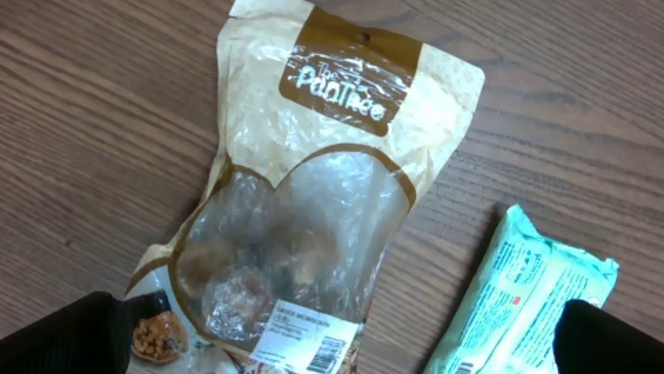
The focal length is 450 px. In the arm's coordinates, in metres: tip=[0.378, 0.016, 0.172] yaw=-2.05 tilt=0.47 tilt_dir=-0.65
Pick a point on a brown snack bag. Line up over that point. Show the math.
Brown snack bag: at (309, 188)
Going straight down, the gripper lands at: (313, 225)
Error right in the picture ≈ -0.003 m
Error up in the picture ≈ 0.020 m
Picture right, in the arm's axes = (cos(yaw), sin(yaw)) = (cos(-2.05), sin(-2.05)) = (-0.461, -0.887)
Picture up, in the arm's axes = (-sin(yaw), cos(yaw)) = (0.887, -0.461)
Move = error right × picture right + error up × picture up = -0.003 × (-0.461, -0.887) + 0.020 × (0.887, -0.461) = (0.019, -0.007) m
New position = tip + move = (0.378, 0.016) + (0.019, -0.007) = (0.397, 0.009) m
Length of the move = √(0.019² + (-0.007)²) = 0.02025 m
Lined up to begin with (within 0.02 m)? 0.02025 ≥ 0.02, so no
